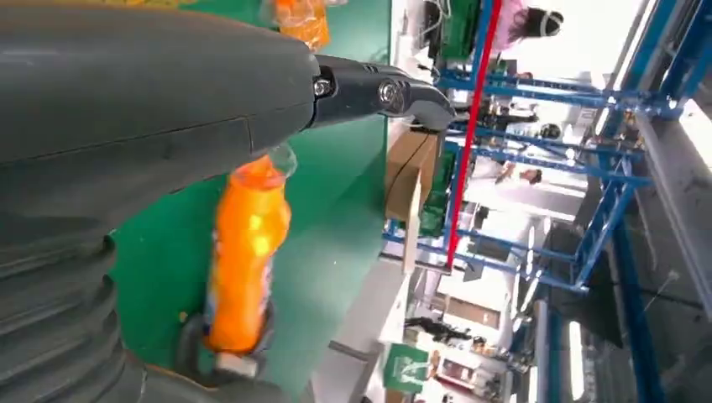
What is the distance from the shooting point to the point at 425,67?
1.03 meters

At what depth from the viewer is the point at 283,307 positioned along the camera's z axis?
0.70 metres
